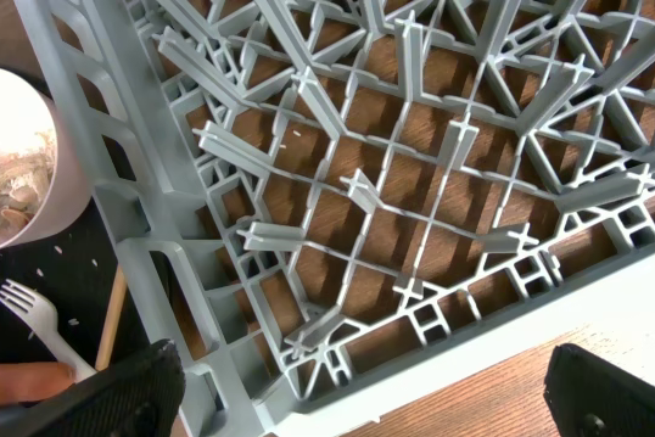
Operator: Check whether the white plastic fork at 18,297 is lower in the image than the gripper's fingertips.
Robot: no
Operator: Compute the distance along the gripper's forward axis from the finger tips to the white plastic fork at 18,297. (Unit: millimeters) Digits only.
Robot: 168
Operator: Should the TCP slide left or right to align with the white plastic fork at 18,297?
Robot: left
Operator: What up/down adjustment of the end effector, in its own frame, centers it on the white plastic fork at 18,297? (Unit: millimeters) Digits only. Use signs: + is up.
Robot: -105
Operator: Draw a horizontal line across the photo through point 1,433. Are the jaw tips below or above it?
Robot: above
